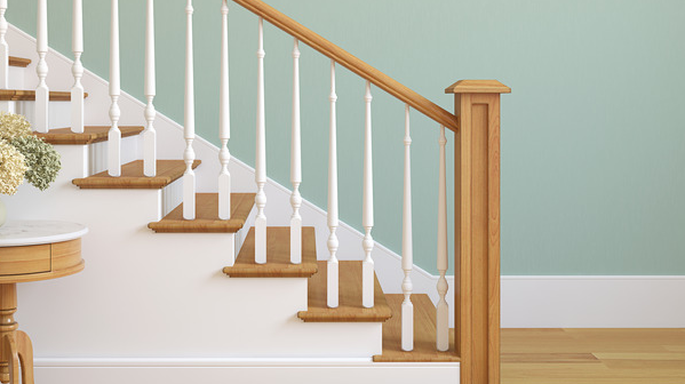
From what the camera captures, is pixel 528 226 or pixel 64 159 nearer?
pixel 64 159

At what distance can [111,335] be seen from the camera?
98.4 inches

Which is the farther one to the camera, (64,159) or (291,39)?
(291,39)

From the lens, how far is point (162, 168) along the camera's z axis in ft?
9.71

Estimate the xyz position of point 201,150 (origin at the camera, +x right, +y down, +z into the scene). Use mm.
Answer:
(-657, -195, 3461)

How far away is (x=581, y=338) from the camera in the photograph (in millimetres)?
3413

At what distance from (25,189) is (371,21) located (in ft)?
5.77

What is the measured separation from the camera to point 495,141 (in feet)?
8.20

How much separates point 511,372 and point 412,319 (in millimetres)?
589

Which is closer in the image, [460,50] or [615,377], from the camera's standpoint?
[615,377]

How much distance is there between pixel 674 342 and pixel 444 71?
5.16ft

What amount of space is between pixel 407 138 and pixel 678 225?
1.80 m

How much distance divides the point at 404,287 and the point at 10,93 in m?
1.47

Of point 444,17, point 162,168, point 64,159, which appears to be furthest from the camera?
point 444,17

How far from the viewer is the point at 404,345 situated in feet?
8.45

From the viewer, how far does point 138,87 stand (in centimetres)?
347

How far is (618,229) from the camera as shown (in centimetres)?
362

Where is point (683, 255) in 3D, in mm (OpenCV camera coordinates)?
(1624, 301, 3649)

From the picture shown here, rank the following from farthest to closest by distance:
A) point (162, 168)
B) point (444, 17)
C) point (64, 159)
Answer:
1. point (444, 17)
2. point (162, 168)
3. point (64, 159)

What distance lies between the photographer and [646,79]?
3.56m

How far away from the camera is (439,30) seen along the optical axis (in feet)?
11.5

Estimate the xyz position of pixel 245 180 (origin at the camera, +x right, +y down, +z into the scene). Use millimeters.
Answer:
(-457, -57, 3493)

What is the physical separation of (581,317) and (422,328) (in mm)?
1175
